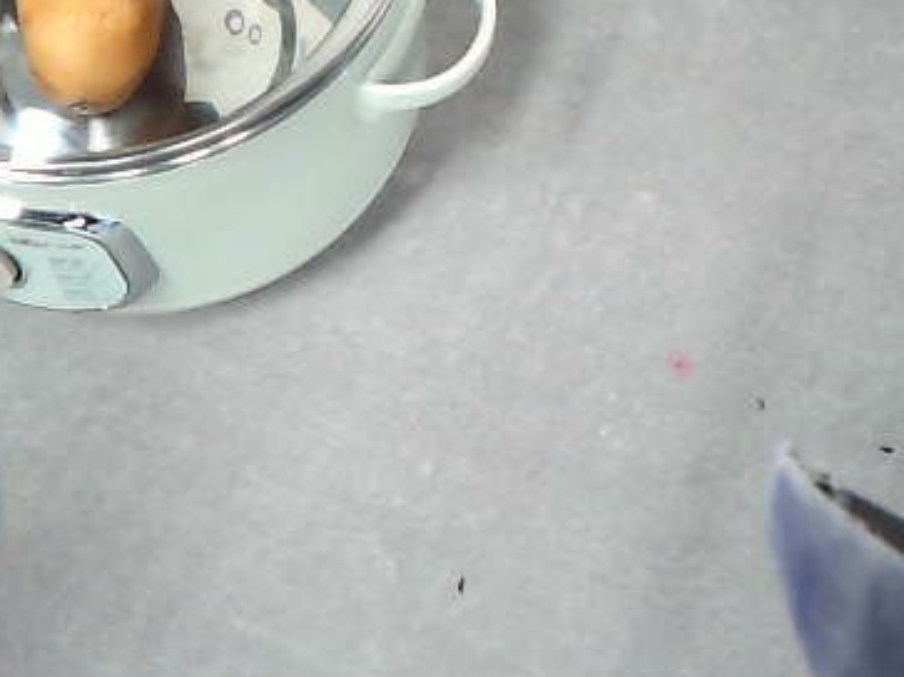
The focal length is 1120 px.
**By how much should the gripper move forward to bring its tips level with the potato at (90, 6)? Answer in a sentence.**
The potato at (90, 6) lies ahead of the gripper tips, along the gripper axis, by 32.4 centimetres.

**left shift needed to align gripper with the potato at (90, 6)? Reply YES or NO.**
YES

